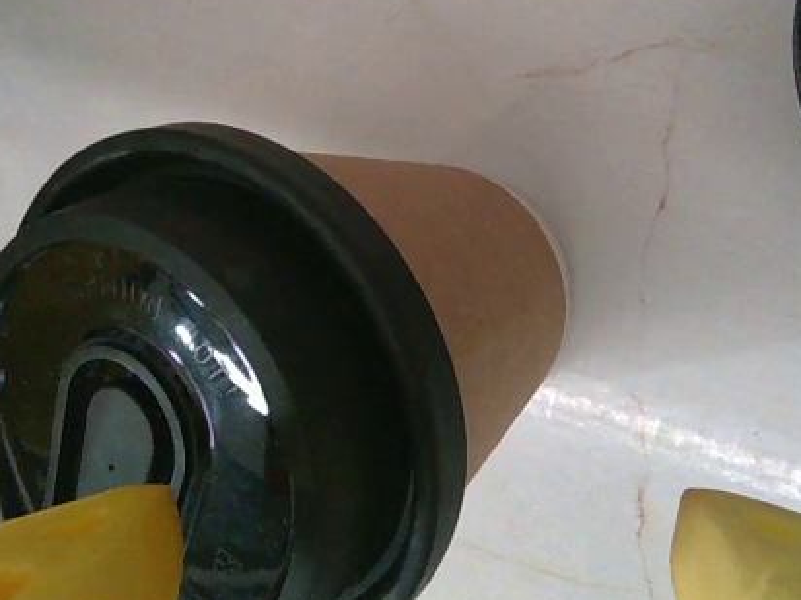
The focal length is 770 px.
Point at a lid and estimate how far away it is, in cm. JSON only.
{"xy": [201, 325], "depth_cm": 9.7}
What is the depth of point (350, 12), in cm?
20.5
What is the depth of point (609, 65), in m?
0.173
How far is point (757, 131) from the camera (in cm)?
15.9
